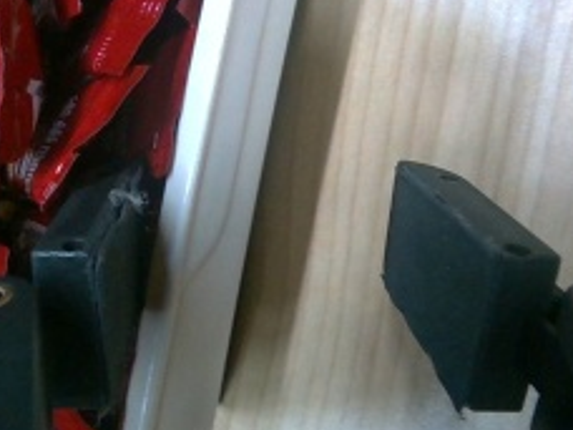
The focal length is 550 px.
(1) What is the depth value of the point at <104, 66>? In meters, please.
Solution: 0.090
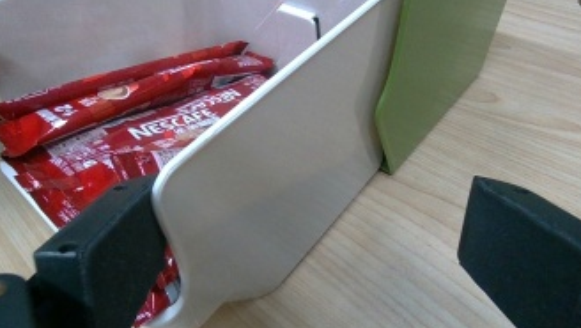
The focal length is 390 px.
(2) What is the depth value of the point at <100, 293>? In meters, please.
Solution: 0.063
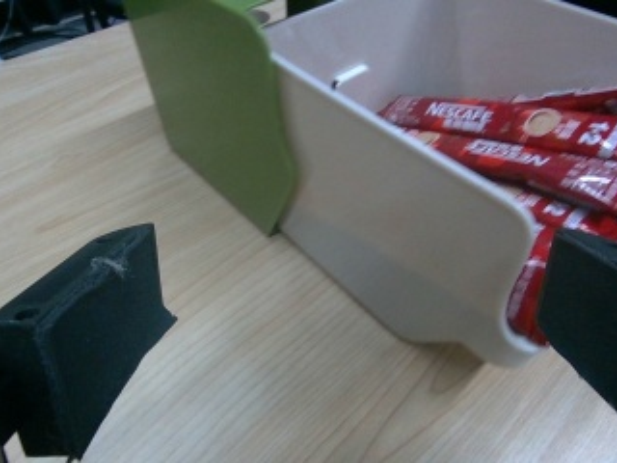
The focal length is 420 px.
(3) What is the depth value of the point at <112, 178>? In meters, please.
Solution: 0.288
